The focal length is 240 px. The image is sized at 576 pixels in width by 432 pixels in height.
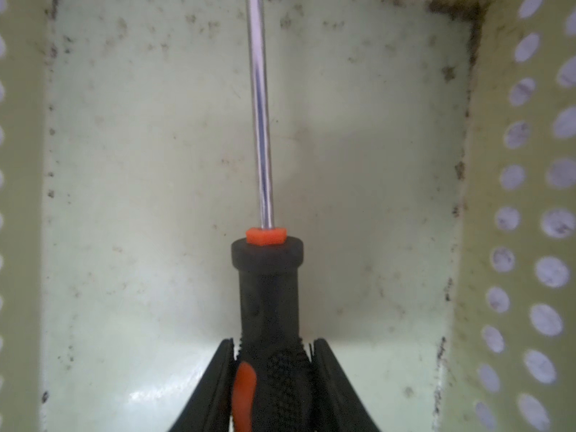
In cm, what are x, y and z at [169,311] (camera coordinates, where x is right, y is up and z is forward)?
(-5.5, -4.1, 10.9)

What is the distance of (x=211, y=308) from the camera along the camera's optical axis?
4.34 inches

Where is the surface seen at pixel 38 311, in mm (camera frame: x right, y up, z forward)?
(-112, -40, 101)

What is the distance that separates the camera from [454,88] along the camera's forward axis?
111 mm

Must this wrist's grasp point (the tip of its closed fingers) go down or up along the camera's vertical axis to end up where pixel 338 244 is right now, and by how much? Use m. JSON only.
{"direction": "up", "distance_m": 0.037}

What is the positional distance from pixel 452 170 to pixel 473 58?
46 mm

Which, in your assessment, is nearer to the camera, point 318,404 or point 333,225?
point 318,404

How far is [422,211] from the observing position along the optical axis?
11.4 centimetres

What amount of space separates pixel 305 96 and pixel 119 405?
0.159 metres

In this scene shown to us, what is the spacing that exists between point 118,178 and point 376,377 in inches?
5.77

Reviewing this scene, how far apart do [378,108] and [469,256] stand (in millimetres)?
72

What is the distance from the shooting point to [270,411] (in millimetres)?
74

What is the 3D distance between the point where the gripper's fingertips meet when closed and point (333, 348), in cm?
3.7

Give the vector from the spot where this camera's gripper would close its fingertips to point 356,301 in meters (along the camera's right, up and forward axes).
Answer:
(0.039, 0.012, 0.021)

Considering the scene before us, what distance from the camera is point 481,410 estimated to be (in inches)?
4.05

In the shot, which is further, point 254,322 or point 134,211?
point 134,211

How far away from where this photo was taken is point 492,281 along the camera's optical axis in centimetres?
10.1

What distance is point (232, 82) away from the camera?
0.105 metres

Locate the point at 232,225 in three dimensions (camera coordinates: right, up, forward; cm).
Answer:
(-2.6, -0.4, 10.9)

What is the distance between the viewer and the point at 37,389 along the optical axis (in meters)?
0.104

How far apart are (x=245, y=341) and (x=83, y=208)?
90mm

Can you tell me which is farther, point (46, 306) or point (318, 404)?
point (46, 306)

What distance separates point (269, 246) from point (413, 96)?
0.090 meters

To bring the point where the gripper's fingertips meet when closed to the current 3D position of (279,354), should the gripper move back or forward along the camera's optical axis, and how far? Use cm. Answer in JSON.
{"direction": "back", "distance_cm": 1.7}

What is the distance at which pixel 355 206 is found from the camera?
0.112 meters
